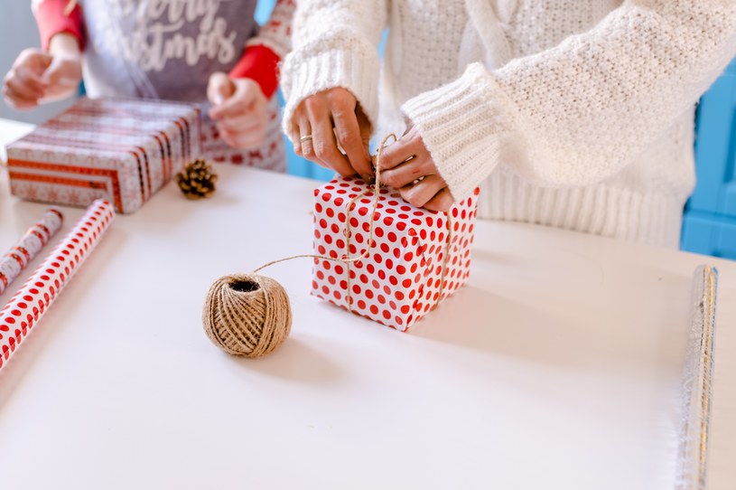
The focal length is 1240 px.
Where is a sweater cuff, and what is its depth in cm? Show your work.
Pixel: (462, 128)
Opposite edges: (468, 67), (468, 195)
Size in the image = 195 − 67 = 128 px
Real size ≈ 11.0 cm
Distance from the camera = focal length × real size / size in the image = 1240 × 11.0 / 128 = 106.6 cm
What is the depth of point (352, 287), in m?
1.113
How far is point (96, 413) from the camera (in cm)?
98.9
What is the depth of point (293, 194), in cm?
134.7
